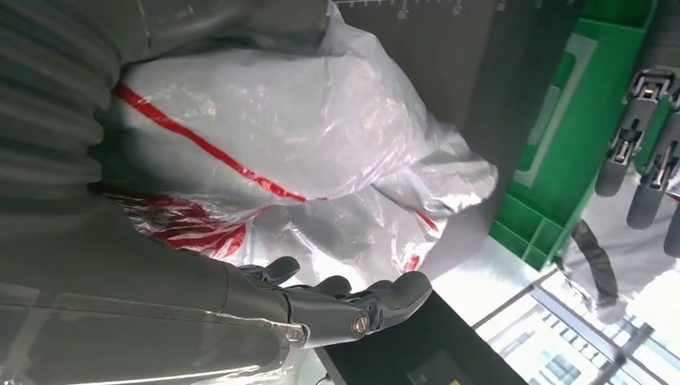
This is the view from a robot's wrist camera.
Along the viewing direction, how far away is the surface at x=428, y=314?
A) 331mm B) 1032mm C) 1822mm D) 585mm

A

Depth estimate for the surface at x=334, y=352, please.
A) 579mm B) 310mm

B

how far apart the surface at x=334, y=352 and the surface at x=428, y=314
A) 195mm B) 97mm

B

